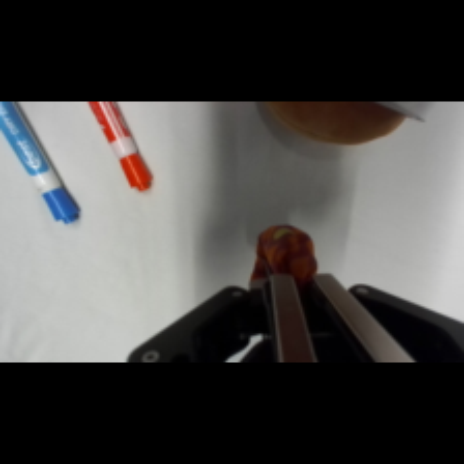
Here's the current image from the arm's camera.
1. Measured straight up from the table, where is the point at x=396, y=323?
133 mm.
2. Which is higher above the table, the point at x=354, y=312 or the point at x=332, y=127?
The point at x=354, y=312.
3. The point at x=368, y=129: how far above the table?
59 mm.
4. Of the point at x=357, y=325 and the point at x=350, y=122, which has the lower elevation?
The point at x=350, y=122.
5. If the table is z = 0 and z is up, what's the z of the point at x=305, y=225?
0 mm.
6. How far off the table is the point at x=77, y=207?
0 mm.
